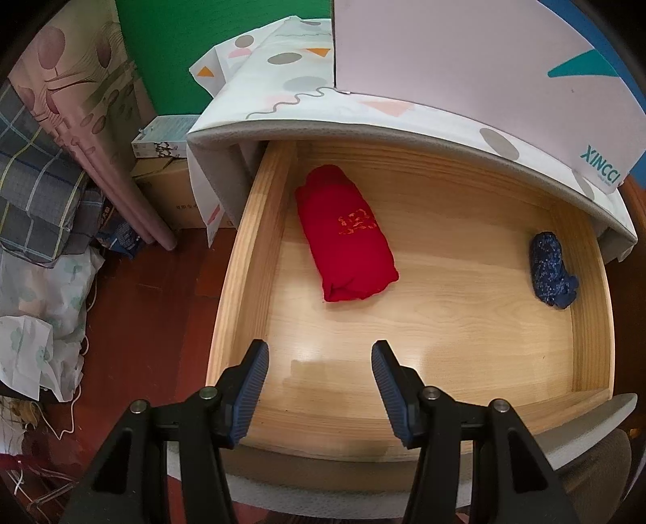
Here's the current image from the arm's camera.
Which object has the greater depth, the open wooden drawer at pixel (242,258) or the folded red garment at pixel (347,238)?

The folded red garment, by depth.

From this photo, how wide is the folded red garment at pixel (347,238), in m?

Best guess: 0.063 meters.

